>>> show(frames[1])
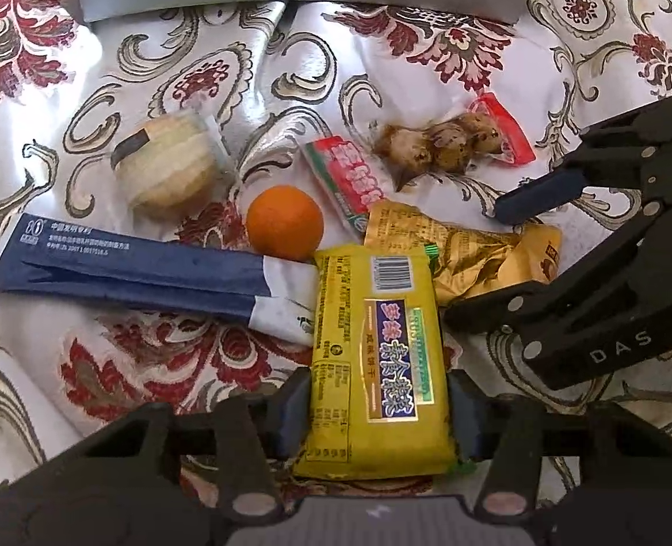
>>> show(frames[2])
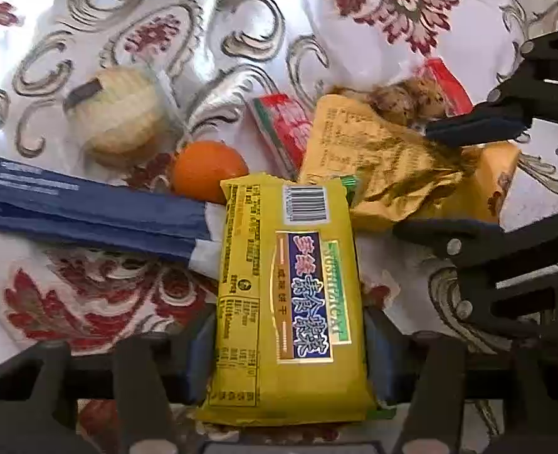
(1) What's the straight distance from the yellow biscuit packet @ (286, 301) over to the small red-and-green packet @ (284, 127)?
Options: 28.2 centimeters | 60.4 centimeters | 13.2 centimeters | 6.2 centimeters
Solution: 13.2 centimeters
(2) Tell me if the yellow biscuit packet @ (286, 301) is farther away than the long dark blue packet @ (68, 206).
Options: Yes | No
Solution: No
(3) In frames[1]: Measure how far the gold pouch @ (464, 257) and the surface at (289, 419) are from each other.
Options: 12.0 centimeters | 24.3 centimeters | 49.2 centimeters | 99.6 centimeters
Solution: 12.0 centimeters
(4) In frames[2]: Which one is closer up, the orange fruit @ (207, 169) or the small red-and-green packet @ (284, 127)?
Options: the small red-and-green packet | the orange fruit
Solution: the orange fruit
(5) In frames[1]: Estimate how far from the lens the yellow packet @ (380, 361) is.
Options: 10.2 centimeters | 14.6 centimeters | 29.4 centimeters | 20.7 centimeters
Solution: 14.6 centimeters
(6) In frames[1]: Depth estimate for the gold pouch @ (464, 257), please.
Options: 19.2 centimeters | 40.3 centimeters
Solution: 19.2 centimeters
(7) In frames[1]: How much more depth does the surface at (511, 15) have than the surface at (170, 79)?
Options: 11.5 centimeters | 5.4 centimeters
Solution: 5.4 centimeters
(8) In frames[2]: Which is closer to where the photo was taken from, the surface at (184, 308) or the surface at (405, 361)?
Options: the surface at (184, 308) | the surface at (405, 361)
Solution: the surface at (405, 361)
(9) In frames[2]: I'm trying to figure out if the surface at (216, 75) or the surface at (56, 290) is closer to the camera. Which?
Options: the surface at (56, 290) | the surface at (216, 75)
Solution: the surface at (56, 290)
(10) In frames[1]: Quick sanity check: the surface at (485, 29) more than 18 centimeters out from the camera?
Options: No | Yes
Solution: Yes
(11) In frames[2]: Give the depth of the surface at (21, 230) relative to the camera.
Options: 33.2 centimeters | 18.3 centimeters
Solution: 18.3 centimeters
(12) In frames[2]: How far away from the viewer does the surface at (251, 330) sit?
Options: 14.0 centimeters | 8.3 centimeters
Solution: 14.0 centimeters
